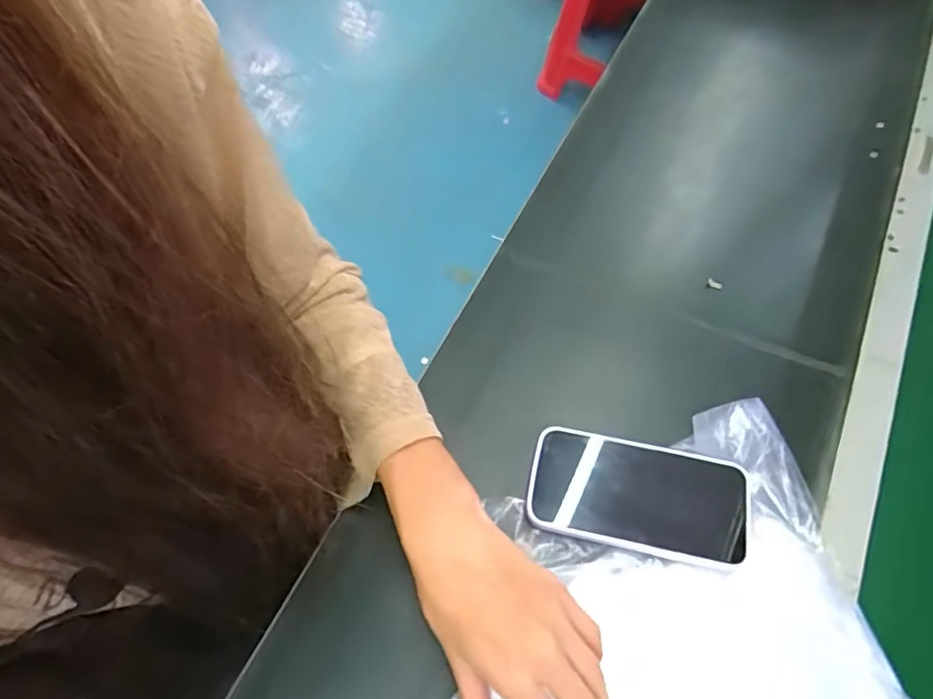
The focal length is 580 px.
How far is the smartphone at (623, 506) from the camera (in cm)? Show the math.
Opposite edges: (530, 472), (747, 522)
Actual span across the view ≈ 15.7 cm
Span in the image = sqrt((747 - 530)^2 + (522 - 472)^2) = 223 px
Distance from the camera = focal length * actual span / span in the image = 580 * 15.7 / 223 = 40.8 cm
